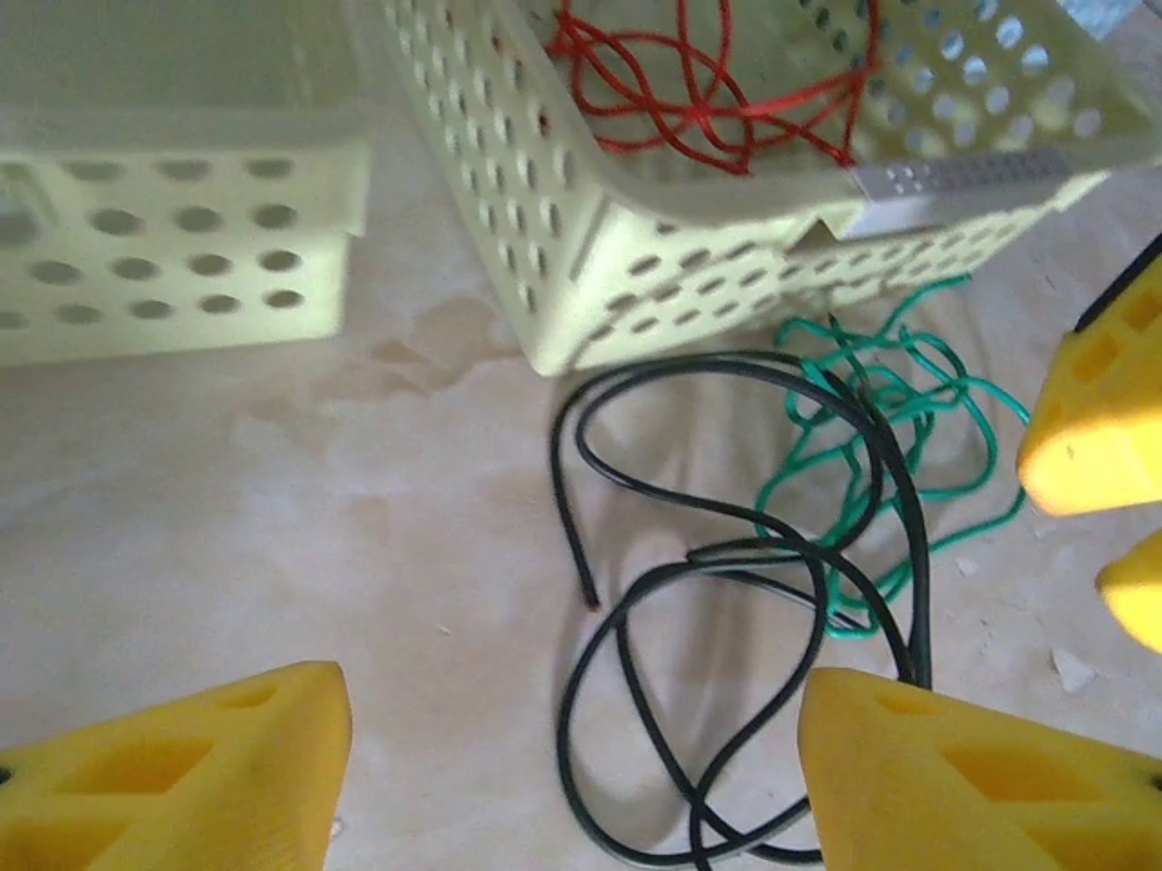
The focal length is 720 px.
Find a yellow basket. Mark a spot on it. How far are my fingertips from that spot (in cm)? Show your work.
Where the fingertips would meet: at (575, 702), depth ~ 9.4 cm
Yellow basket: at (620, 258), depth ~ 16.2 cm
Forward = object depth - fingertip depth = 16.2 - 9.4 = 6.8 cm
Right of the fingertips ~ 1.1 cm
Down from the fingertips ~ -7.6 cm
Total distance = sqrt(forward**2 + right**2 + down**2) = sqrt(6.8**2 + 1.1**2 + (-7.6)**2) = 10.3 cm
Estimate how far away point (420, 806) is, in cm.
15.5
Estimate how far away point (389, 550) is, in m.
0.179
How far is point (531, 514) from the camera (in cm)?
19.4
